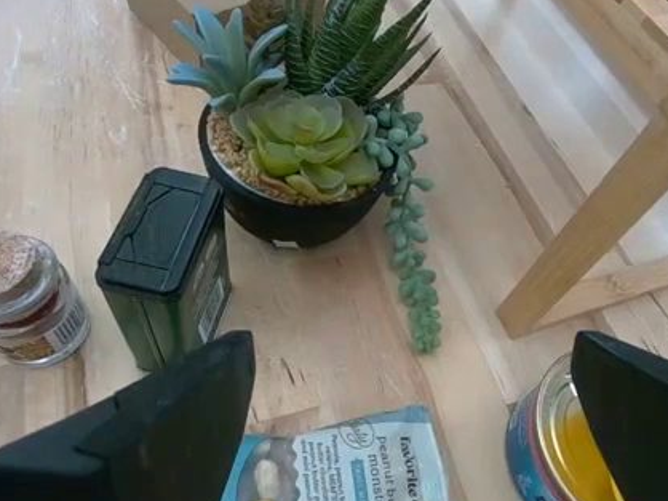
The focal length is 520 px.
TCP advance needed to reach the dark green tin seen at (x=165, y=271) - 0.079 m
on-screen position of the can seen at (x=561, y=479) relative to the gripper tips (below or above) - below
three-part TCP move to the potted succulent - 0.038 m to the left / 0.030 m up / 0.153 m forward
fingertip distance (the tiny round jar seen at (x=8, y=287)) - 0.175 m
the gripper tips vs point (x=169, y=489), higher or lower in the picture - higher
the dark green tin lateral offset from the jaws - 0.085 m to the left
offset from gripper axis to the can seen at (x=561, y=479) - 0.071 m to the right / 0.103 m down
